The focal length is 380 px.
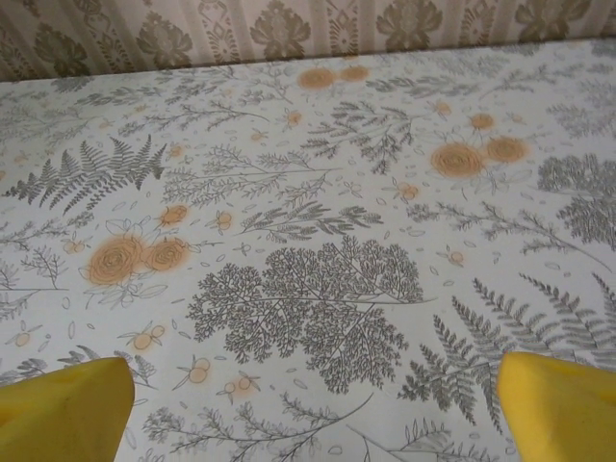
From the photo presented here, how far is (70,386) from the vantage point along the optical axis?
0.075 m

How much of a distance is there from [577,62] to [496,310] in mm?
292

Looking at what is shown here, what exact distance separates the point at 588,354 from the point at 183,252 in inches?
10.63

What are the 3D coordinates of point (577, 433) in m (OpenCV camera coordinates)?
(0.048, 0.037, 0.067)

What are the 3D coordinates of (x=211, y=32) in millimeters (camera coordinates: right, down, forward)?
(-114, -226, 425)

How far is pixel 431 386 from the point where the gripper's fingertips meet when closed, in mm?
143

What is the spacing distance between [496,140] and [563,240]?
0.346ft

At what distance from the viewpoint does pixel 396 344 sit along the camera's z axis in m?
0.225

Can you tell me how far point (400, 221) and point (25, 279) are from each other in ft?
0.958

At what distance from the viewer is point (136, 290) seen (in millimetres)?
271

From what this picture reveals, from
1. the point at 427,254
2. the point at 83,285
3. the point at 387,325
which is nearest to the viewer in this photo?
the point at 387,325

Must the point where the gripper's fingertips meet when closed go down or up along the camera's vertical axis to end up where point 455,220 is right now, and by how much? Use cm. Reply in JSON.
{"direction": "up", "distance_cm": 4.3}

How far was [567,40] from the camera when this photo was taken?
1.299 feet

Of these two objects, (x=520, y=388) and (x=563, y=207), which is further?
(x=563, y=207)

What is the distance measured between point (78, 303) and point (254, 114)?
231mm

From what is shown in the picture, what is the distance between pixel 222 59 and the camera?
45.2 cm

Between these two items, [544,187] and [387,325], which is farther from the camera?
[544,187]

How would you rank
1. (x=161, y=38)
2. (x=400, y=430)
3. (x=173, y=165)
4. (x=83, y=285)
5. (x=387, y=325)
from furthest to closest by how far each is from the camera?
(x=161, y=38) → (x=173, y=165) → (x=83, y=285) → (x=387, y=325) → (x=400, y=430)

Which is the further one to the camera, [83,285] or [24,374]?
[83,285]

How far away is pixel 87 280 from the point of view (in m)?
0.282

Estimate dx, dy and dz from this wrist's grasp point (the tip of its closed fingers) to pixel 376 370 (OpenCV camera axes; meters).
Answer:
(0.037, 0.045, 0.125)

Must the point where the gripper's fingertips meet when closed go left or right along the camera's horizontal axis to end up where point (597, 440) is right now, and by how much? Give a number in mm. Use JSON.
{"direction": "right", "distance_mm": 47}

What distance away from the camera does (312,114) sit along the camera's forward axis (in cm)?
36.6

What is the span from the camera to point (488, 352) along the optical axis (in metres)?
0.216

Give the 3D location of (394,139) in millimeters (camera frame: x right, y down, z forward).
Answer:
(73, -81, 331)

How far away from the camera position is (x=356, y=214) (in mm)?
287

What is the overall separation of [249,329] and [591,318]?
0.680 feet
